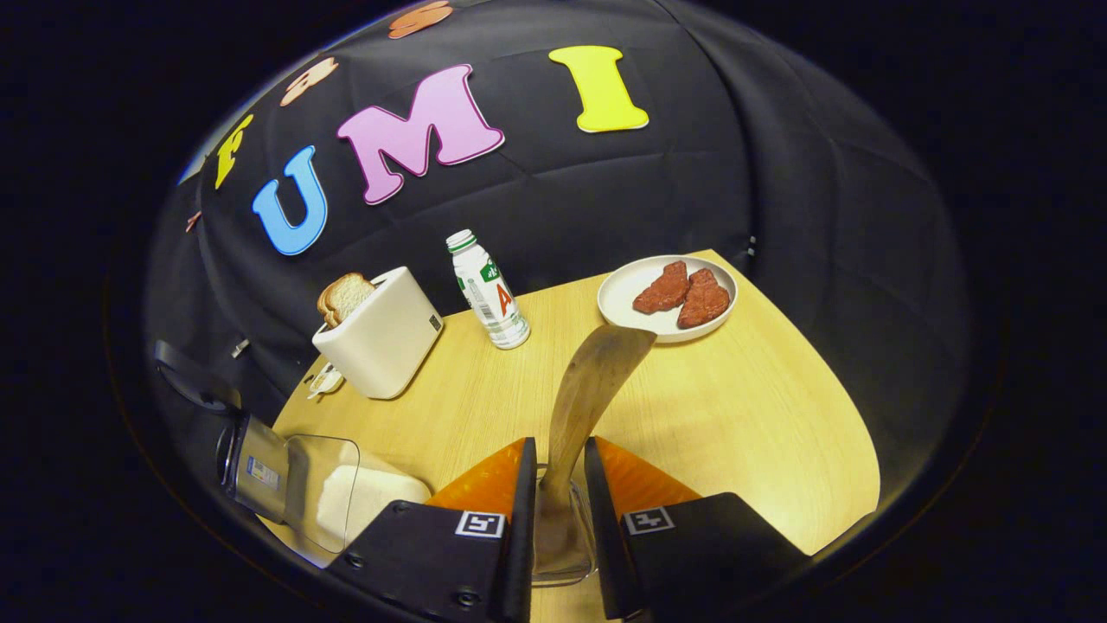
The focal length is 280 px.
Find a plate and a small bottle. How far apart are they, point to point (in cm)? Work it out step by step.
Plate: at (643, 320), depth ~ 35.0 cm
Small bottle: at (484, 290), depth ~ 35.5 cm
Gap in the image plane ~ 21.4 cm
Depth gap = 35.5 - 35.0 = 0.5 cm
Total distance = sqrt(gap in the image plane**2 + depth gap**2) = sqrt(21.4**2 + 0.5**2) = 21.4 cm
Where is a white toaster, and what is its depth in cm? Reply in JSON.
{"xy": [381, 337], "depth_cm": 37.4}
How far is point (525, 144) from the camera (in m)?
0.457
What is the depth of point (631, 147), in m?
0.465
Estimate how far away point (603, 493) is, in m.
0.085
